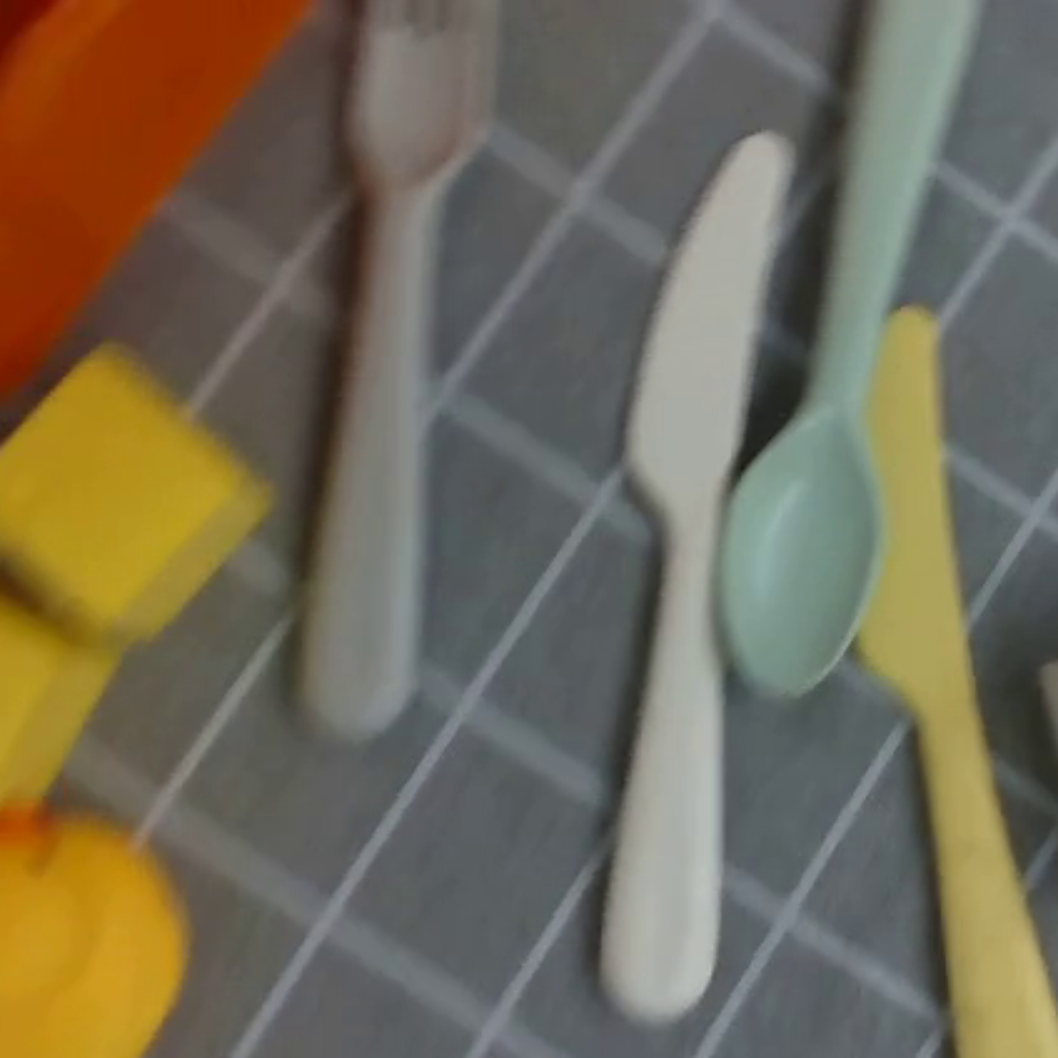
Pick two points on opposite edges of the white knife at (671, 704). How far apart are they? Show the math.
Physical span ≈ 17.9 cm
Opposite edges: (642, 1018), (721, 166)
Span in the image = √((721 − 642)² + (1018 − 166)²) = 856 px
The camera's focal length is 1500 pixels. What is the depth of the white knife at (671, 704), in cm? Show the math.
Distance from the camera = focal length × physical span ÷ span in the image = 1500 × 17.9 ÷ 856 = 31.4 cm
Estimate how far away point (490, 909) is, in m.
0.316
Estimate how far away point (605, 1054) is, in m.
0.315
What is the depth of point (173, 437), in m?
0.286
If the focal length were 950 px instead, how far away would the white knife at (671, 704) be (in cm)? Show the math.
Distance from the camera = focal length × physical span ÷ span in the image = 950 × 17.9 ÷ 856 = 19.9 cm
